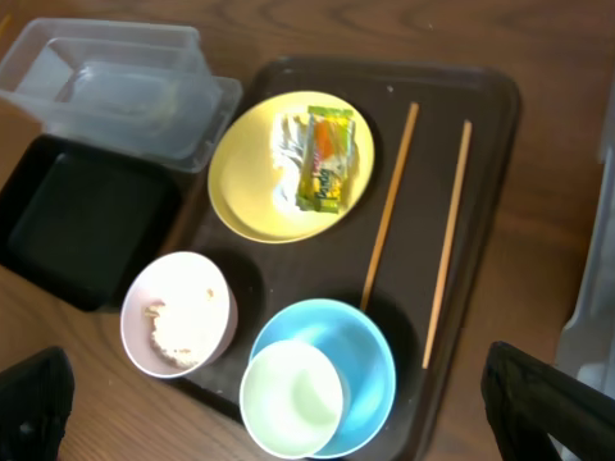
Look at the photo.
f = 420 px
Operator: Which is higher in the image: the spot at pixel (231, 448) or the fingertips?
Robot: In the image, the fingertips appear higher than the spot at pixel (231, 448).
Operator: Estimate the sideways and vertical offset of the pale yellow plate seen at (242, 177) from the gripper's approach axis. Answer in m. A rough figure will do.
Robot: Go 0.03 m to the left and 0.07 m down.
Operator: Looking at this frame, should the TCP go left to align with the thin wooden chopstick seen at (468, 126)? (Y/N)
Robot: N.
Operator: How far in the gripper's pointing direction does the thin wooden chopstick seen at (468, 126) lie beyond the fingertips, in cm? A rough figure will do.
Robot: It's 34 cm.
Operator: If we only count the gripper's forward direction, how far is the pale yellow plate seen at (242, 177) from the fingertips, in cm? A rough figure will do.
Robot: 39 cm.
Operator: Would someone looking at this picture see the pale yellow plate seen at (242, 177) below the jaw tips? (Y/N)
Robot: N.
